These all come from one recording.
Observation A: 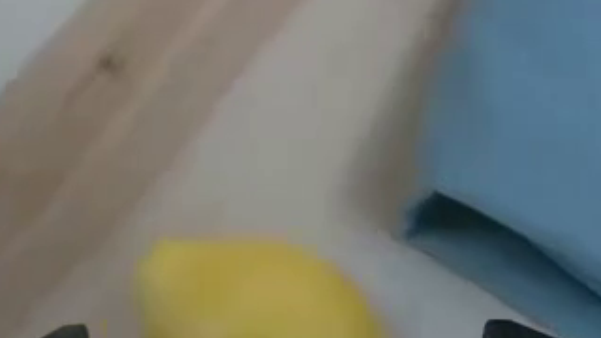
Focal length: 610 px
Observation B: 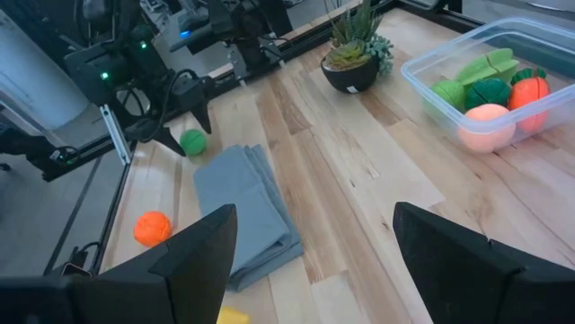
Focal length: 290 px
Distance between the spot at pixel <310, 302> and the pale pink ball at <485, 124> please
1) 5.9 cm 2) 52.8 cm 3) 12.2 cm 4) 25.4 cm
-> 4) 25.4 cm
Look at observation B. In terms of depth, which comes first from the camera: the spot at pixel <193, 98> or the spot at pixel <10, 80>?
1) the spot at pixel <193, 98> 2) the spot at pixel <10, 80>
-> 1) the spot at pixel <193, 98>
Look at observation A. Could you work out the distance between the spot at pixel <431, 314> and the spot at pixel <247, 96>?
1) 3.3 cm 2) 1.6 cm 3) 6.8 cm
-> 3) 6.8 cm
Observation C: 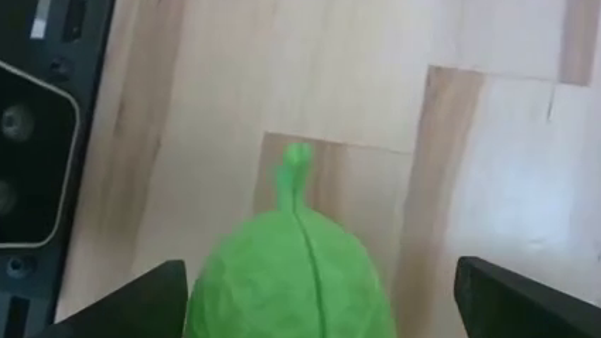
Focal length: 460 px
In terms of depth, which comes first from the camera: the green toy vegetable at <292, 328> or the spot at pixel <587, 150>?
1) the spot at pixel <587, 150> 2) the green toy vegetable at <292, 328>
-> 2) the green toy vegetable at <292, 328>
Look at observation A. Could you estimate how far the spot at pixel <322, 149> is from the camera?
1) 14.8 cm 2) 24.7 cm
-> 1) 14.8 cm
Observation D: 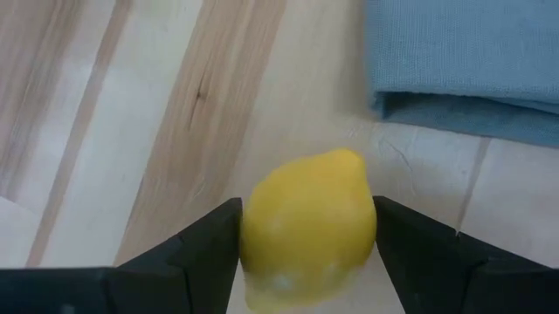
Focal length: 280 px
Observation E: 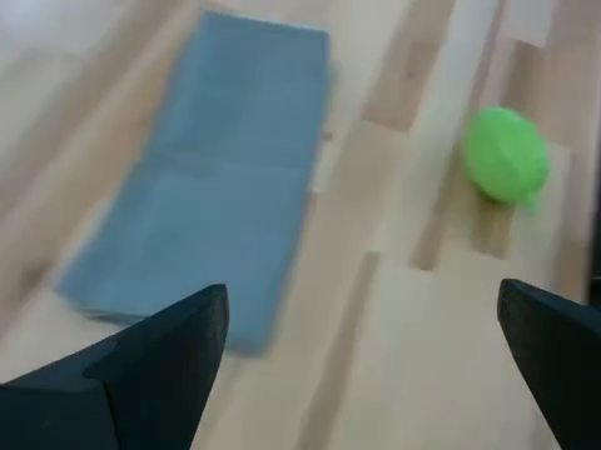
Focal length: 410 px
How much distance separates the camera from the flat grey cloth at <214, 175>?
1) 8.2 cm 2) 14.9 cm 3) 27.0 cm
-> 3) 27.0 cm
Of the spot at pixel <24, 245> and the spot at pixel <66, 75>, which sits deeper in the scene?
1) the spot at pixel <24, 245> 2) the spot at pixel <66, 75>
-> 2) the spot at pixel <66, 75>
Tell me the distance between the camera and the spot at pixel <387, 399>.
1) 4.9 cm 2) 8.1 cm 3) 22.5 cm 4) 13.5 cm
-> 3) 22.5 cm
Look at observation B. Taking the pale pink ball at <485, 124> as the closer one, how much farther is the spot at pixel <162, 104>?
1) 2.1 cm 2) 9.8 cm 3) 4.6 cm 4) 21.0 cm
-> 4) 21.0 cm
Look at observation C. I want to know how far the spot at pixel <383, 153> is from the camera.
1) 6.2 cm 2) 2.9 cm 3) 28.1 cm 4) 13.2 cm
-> 4) 13.2 cm
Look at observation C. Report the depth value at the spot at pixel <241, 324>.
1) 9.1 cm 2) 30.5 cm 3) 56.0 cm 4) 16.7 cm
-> 1) 9.1 cm
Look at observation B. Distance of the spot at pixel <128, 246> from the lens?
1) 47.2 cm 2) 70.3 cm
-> 1) 47.2 cm
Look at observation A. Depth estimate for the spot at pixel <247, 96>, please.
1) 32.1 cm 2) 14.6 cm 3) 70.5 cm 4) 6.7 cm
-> 2) 14.6 cm
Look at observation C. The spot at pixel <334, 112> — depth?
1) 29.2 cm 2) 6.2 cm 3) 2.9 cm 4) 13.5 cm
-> 4) 13.5 cm
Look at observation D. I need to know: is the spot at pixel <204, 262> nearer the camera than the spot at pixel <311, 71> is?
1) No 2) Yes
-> 2) Yes
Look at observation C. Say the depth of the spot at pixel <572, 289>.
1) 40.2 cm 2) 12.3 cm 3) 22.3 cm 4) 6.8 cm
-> 2) 12.3 cm
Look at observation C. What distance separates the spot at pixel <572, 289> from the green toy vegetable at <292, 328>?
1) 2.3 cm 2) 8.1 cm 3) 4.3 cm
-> 2) 8.1 cm
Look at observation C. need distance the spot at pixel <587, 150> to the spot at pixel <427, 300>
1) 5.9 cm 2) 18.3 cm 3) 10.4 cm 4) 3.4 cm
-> 1) 5.9 cm
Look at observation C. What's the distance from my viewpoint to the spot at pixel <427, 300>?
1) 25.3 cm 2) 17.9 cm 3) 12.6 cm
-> 3) 12.6 cm
